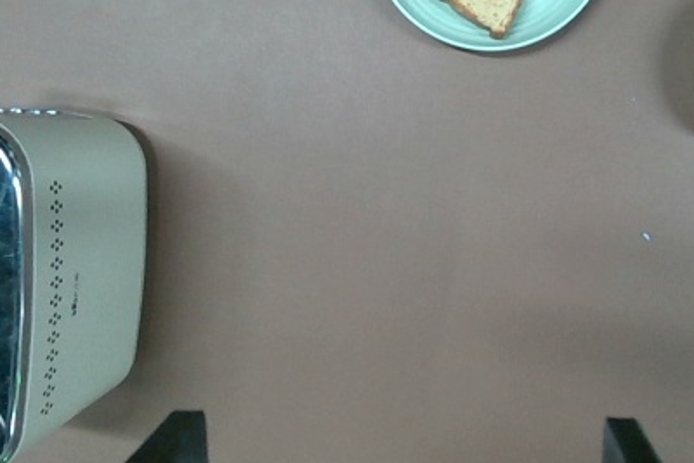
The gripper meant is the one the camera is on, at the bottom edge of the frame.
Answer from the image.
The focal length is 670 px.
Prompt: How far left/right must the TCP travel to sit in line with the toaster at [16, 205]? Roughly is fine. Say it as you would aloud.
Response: left two hundred sixty-seven millimetres

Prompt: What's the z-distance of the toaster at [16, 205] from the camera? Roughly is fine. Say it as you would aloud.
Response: four hundred twenty-seven millimetres

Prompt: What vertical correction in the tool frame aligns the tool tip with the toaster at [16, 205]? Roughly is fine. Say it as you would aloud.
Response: up thirty-five millimetres

